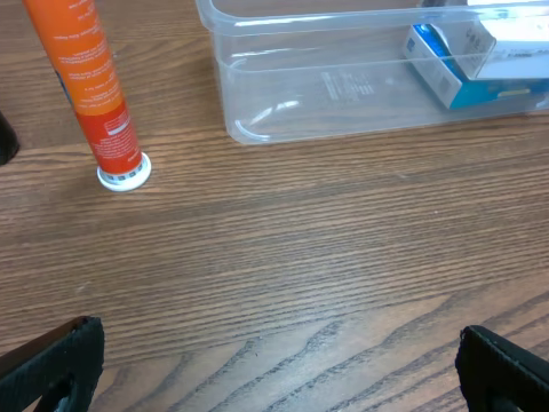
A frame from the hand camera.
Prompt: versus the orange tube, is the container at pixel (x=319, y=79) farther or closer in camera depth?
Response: farther

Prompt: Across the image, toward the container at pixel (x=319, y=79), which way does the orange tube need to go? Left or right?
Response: right

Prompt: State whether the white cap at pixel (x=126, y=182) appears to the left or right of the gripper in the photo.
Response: left

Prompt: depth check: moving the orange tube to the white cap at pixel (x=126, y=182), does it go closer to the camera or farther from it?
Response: farther

